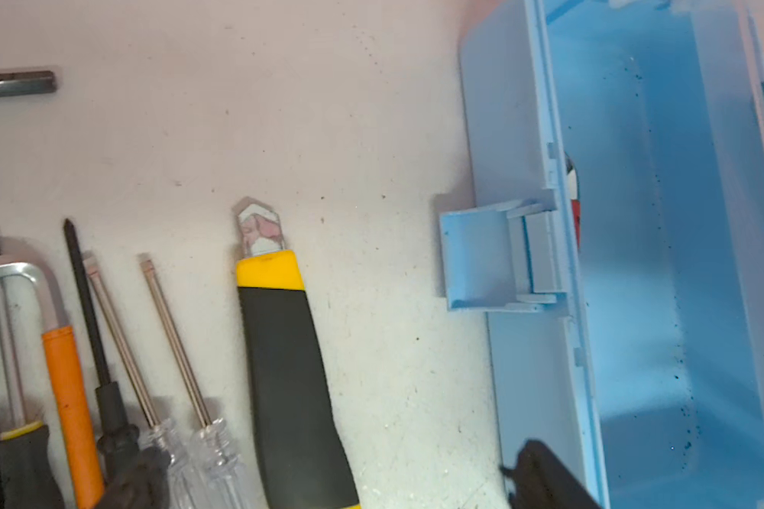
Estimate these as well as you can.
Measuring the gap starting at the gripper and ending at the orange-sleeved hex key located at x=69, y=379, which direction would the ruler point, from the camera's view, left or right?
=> left
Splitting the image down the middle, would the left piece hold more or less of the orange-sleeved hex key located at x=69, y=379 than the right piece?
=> more
